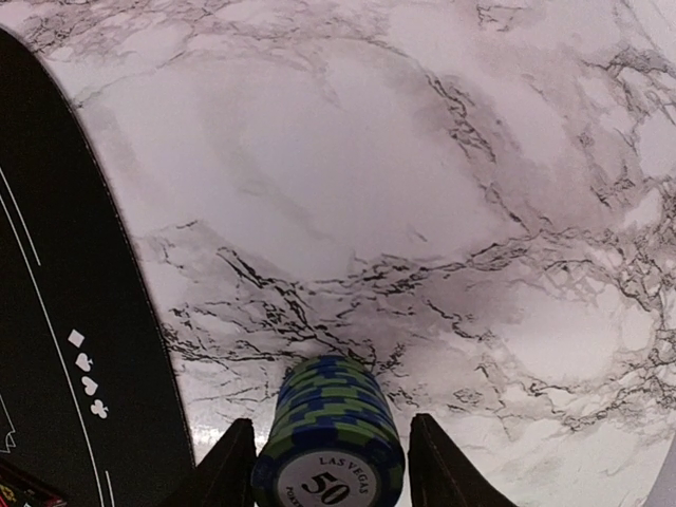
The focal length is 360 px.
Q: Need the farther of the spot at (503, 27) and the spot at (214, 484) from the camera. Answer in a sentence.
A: That would be the spot at (503, 27).
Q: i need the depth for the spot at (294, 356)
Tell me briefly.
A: Roughly 13.3 centimetres.
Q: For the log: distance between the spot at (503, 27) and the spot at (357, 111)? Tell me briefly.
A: Straight line: 8.3 centimetres.
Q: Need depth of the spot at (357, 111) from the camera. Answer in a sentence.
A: That's 12.8 centimetres.
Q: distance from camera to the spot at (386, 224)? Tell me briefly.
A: About 13.2 centimetres.
